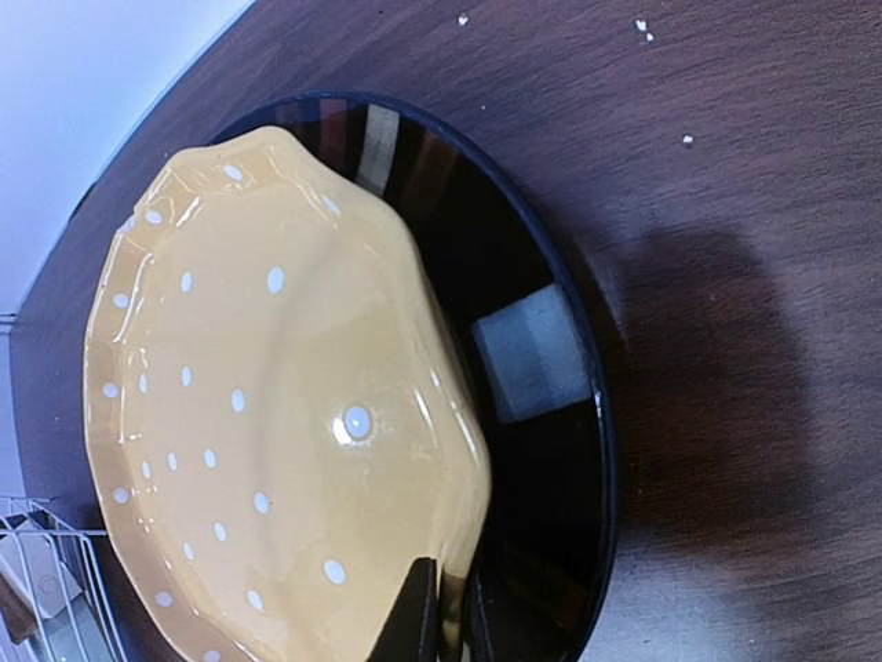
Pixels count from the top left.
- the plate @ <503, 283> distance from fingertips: 6.5 centimeters
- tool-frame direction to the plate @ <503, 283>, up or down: up
